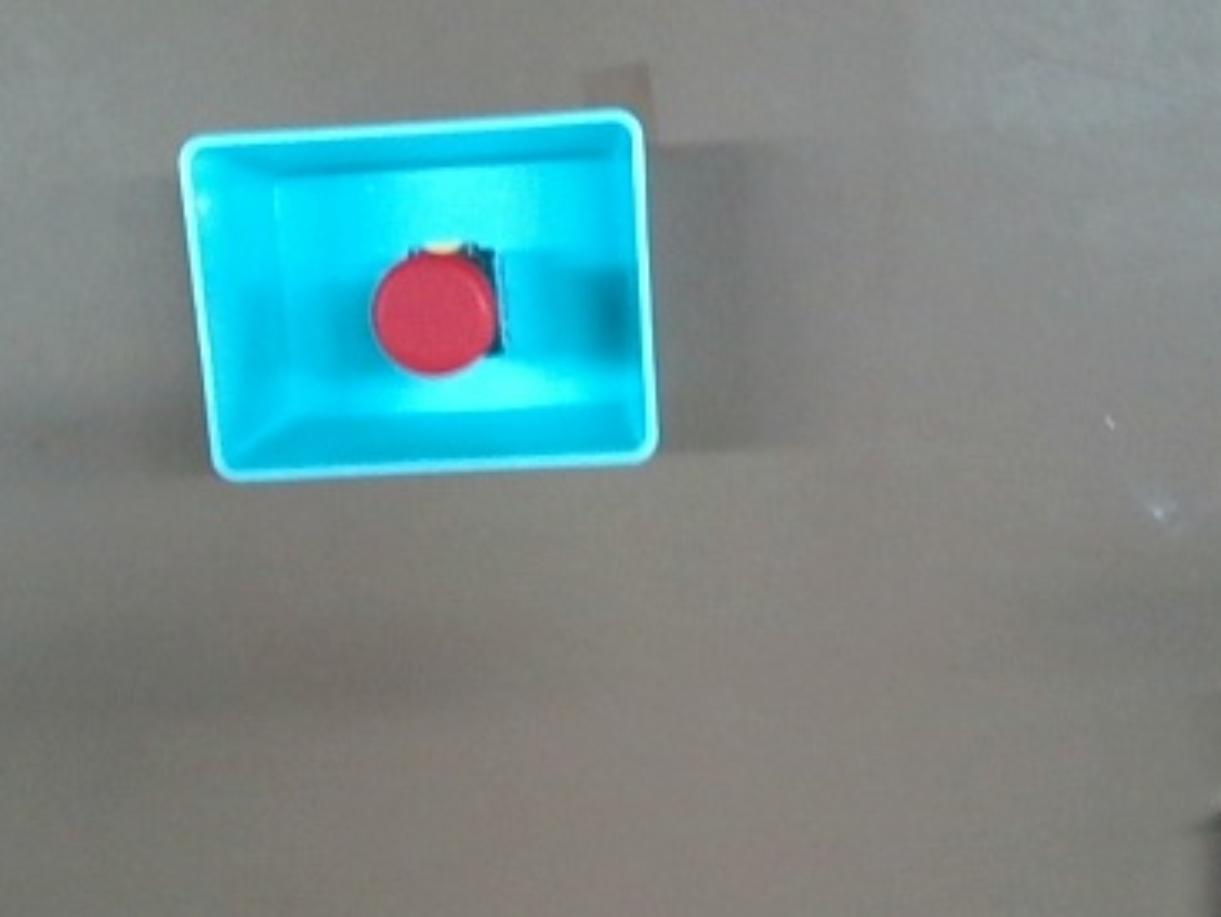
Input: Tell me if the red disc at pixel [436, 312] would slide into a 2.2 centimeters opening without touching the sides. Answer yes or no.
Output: no
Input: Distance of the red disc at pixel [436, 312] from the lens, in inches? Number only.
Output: 15.5
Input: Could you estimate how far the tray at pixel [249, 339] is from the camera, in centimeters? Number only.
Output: 44.4
